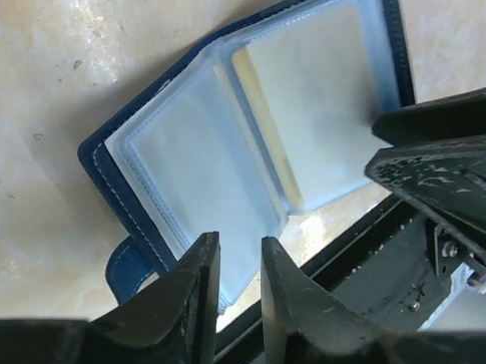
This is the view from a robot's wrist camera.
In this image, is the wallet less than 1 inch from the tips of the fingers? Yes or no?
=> No.
